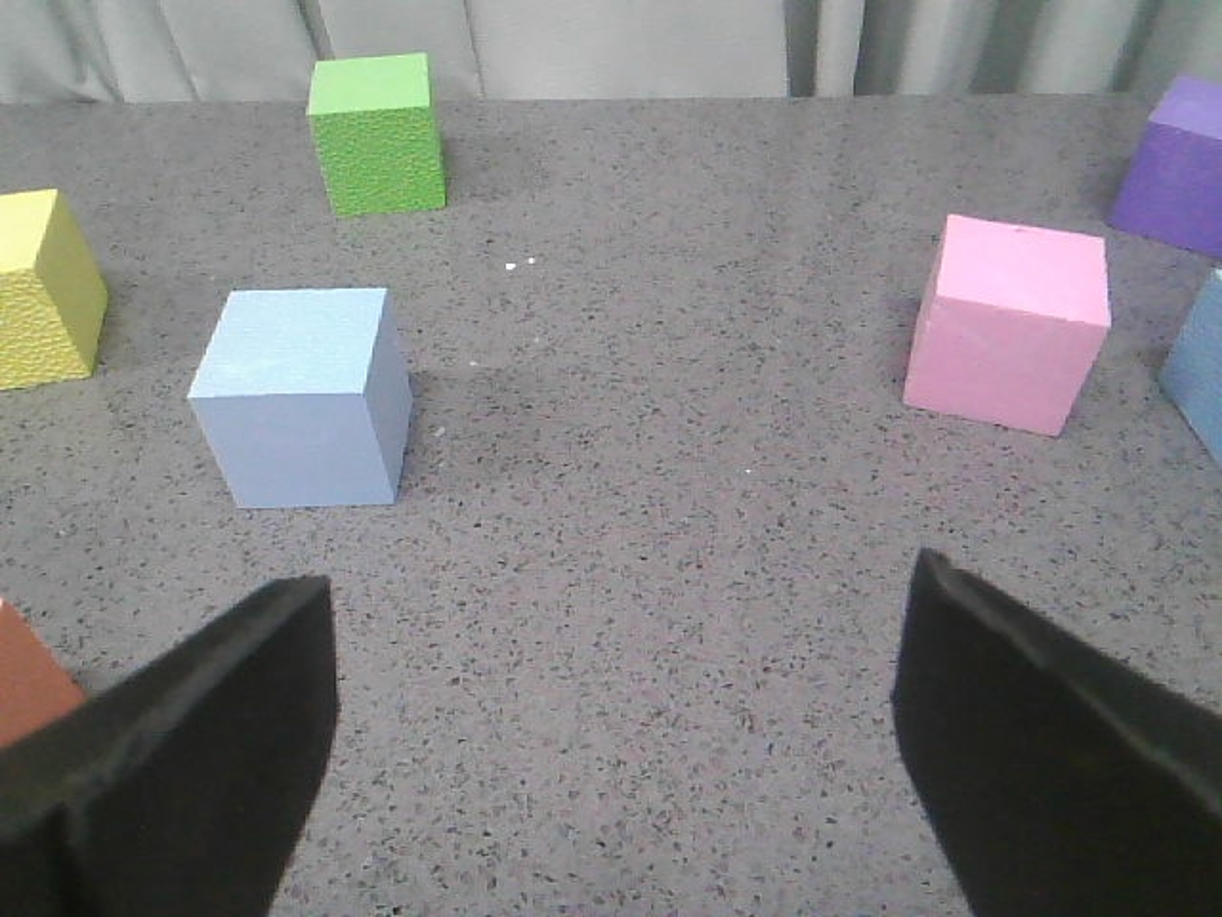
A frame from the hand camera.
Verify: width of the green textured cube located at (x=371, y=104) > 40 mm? Yes
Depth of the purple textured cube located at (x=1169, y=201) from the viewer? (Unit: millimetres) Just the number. 474
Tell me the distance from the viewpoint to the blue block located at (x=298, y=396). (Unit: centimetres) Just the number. 32.5
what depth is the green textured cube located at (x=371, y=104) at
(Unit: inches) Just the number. 18.8
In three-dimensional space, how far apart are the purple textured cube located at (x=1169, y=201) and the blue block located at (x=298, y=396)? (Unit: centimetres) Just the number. 42.7
